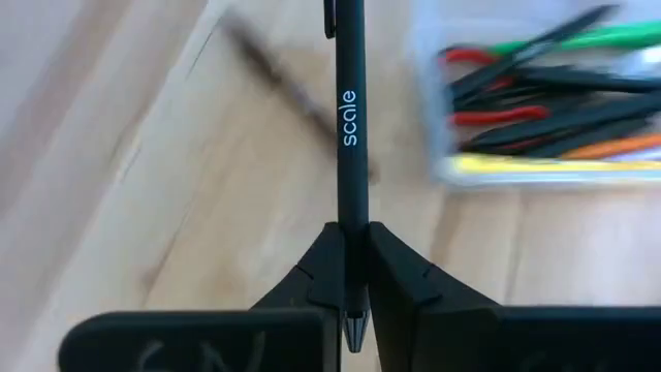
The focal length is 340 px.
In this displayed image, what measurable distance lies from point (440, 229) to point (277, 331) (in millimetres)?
159

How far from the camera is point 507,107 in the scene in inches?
7.43

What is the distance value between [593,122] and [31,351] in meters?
0.31

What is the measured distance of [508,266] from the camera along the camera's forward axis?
0.576 ft

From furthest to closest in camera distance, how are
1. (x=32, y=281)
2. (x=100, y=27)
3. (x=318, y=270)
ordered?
(x=100, y=27) > (x=32, y=281) > (x=318, y=270)

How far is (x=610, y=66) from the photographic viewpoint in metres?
0.21

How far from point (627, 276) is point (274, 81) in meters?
0.22

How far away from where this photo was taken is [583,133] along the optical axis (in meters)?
0.18

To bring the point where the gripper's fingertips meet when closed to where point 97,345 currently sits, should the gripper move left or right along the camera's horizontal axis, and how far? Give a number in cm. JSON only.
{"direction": "left", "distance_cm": 3.4}

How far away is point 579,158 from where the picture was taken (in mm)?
183

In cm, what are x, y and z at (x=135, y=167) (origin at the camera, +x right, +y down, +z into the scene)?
(-10.3, -0.9, 17.9)

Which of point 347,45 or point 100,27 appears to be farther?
point 100,27

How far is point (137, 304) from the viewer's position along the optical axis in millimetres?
162

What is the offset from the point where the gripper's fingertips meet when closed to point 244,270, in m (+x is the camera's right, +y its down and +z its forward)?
(-0.053, 0.024, 0.059)

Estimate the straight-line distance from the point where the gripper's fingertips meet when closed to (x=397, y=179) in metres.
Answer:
0.08

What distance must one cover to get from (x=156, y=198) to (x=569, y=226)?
8.79 inches

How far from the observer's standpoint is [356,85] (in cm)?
9.9

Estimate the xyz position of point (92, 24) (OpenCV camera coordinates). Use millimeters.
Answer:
(-142, -97, 200)

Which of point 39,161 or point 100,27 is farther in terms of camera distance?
point 100,27

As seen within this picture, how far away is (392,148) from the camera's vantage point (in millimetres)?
189

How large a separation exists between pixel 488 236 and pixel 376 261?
0.12 metres

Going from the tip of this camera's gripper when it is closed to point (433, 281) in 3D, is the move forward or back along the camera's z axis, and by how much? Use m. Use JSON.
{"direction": "back", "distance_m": 0.041}

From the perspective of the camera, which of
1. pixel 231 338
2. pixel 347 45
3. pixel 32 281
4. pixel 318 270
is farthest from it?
pixel 32 281

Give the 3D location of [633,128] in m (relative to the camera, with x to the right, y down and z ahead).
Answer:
(0.171, -0.032, 0.186)

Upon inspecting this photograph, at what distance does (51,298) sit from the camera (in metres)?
0.16

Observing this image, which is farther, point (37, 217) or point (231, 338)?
point (37, 217)

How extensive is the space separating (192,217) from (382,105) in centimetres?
12.2
